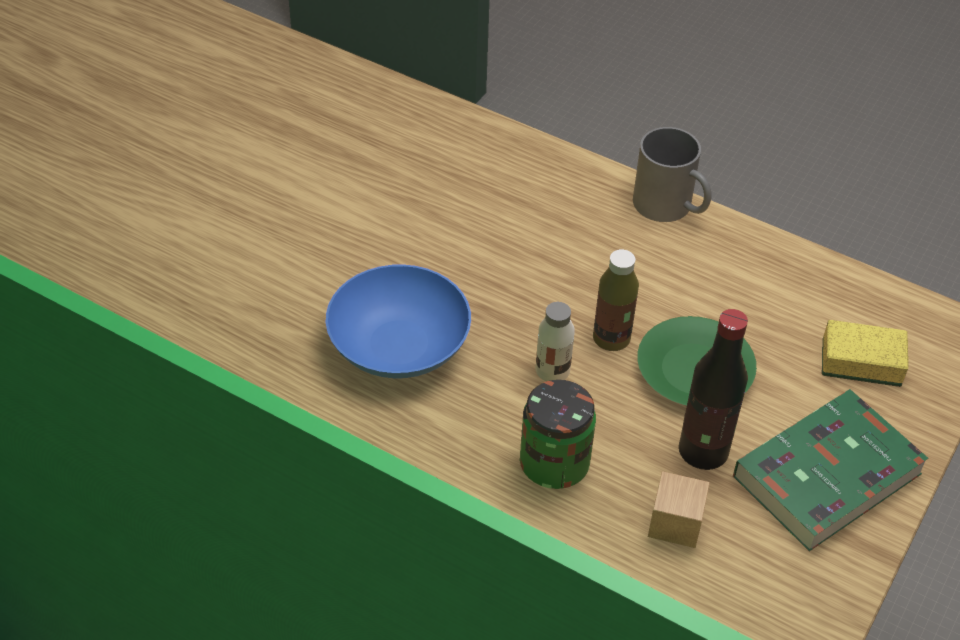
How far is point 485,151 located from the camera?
2080 millimetres

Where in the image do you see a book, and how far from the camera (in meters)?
(829, 468), 1.685 meters

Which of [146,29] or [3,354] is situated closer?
[3,354]

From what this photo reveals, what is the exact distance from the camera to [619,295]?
1.762m

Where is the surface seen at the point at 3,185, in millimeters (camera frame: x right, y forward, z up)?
(-652, 2010, 184)

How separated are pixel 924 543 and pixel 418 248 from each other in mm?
1324

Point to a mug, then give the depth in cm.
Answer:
[666, 183], 194.0 cm

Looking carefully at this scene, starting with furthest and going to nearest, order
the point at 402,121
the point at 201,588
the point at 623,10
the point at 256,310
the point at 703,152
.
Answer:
the point at 623,10
the point at 703,152
the point at 402,121
the point at 256,310
the point at 201,588

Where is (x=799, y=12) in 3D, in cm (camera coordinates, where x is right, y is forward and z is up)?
(83.7, 384.9, 80.5)

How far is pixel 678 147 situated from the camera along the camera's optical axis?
78.33 inches

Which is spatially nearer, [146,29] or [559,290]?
[559,290]

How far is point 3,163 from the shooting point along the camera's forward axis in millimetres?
2039

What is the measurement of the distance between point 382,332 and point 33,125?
25.27 inches

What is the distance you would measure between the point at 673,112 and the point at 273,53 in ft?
5.136

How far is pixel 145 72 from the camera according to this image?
217.8cm

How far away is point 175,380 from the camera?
1435mm

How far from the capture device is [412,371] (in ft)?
5.713

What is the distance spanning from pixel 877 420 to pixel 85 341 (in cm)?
90.8

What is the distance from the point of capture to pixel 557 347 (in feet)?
5.748
